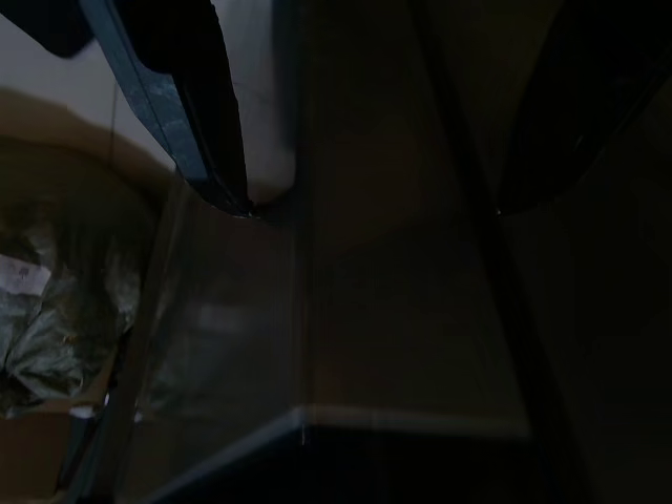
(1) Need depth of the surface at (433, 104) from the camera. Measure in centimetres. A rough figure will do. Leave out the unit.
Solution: 11
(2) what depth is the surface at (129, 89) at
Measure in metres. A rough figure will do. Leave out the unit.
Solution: 0.07
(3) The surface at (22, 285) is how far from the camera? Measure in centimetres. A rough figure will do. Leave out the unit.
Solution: 79
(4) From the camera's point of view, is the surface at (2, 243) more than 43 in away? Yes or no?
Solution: no
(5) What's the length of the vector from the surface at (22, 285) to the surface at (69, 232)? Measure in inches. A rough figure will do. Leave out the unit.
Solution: 5
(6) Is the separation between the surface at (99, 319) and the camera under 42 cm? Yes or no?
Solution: no
